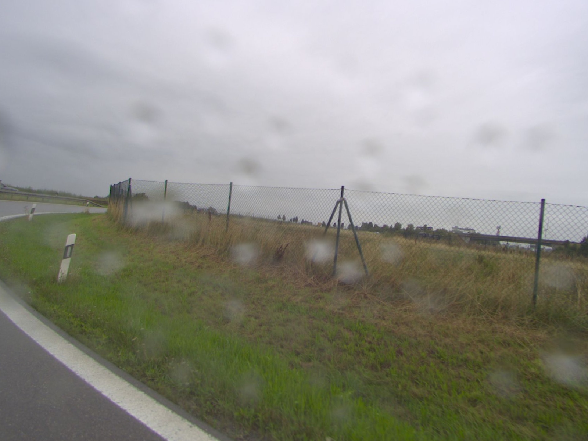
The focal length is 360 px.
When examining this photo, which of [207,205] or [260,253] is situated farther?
[207,205]

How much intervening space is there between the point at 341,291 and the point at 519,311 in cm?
274

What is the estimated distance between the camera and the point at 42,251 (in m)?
9.84

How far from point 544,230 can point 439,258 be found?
1268 inches

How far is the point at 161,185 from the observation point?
11569 mm

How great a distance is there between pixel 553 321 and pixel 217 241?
7117 millimetres

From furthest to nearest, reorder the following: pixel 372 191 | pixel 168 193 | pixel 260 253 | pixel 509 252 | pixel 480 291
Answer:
pixel 509 252 → pixel 168 193 → pixel 260 253 → pixel 372 191 → pixel 480 291

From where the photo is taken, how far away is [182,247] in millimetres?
9823

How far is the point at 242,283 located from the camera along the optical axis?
7.17 metres

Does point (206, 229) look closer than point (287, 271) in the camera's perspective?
No

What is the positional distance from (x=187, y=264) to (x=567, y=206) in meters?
7.37

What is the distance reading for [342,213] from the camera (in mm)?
6685

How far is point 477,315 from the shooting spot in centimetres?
542

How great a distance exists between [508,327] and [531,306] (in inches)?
19.8

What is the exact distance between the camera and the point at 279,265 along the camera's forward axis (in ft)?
24.9

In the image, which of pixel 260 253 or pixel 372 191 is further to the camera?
pixel 260 253

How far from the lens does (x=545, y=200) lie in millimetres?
5143

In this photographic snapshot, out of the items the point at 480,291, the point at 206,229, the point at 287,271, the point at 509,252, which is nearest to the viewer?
the point at 480,291

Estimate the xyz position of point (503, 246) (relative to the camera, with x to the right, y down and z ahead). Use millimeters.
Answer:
(23075, 2750, 39020)

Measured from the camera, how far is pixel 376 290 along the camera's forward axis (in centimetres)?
618

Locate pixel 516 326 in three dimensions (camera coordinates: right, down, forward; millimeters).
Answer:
(3230, 1477, 5103)

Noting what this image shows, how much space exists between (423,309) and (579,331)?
2096 millimetres

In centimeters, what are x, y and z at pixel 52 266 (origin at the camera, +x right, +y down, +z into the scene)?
(-497, 91, 765)
